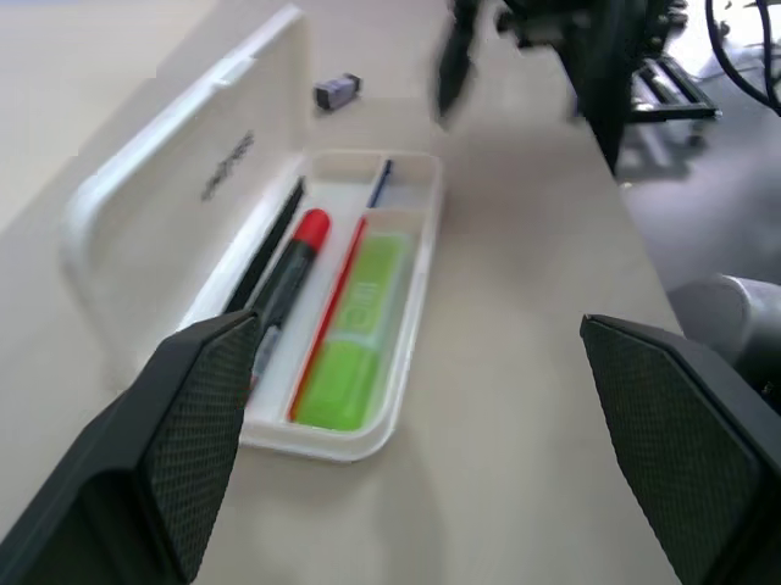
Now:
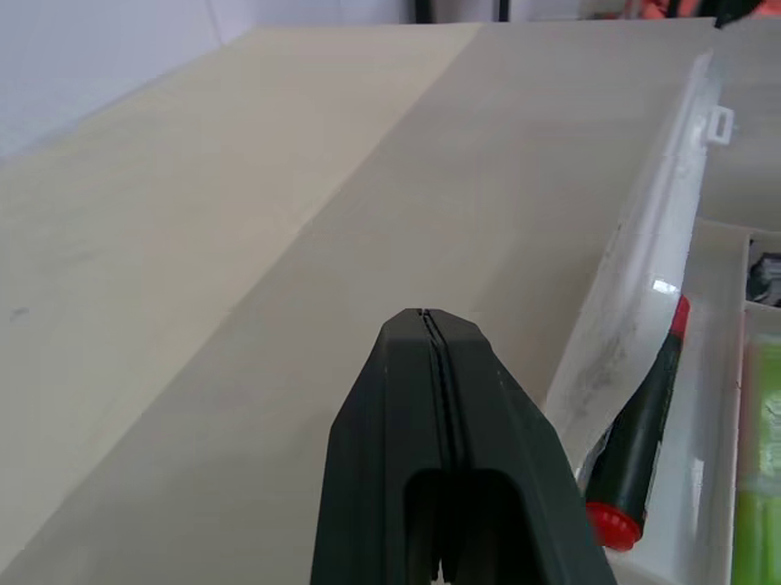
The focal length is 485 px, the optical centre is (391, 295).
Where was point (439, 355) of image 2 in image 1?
on the gripper
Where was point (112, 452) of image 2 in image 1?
out of view
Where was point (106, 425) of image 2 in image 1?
out of view
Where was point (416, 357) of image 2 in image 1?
on the gripper
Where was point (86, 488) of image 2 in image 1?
out of view
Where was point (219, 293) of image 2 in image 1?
out of view
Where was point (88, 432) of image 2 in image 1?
out of view
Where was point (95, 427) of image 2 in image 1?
out of view
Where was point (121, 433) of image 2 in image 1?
out of view
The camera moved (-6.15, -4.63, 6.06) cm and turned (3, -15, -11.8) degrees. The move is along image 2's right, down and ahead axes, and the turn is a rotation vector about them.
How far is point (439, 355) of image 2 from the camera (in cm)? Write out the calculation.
In image 1: it moves with the camera, so can't triangulate
Estimated depth ≈ 7.3 cm
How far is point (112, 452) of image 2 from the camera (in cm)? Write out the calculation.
In image 1: out of view, so can't triangulate
Estimated depth ≈ 22.0 cm
